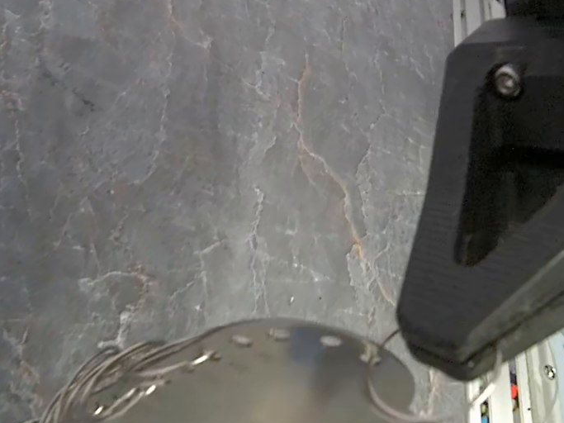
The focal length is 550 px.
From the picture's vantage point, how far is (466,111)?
12.5 cm

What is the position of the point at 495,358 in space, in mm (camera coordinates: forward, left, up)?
(93, -38, -24)

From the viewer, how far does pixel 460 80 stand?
0.434ft

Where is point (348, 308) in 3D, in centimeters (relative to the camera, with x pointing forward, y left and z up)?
(29.8, -3.9, -4.9)

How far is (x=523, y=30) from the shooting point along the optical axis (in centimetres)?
12.9

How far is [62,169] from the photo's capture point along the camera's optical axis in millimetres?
254

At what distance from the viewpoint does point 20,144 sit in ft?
0.82

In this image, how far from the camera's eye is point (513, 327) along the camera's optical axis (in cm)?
9.3

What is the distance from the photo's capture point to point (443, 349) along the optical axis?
0.304 ft

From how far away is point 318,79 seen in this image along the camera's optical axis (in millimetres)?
374

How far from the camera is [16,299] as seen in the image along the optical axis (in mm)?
221

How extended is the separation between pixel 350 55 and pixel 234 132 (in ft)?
0.45

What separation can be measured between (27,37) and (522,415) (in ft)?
1.11

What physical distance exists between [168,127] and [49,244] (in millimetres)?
84

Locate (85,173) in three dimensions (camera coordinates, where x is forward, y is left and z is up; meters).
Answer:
(0.258, 0.082, 0.015)

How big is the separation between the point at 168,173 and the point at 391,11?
11.05 inches

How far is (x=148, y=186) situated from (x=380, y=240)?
0.14m

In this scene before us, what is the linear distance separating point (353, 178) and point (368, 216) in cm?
2.5
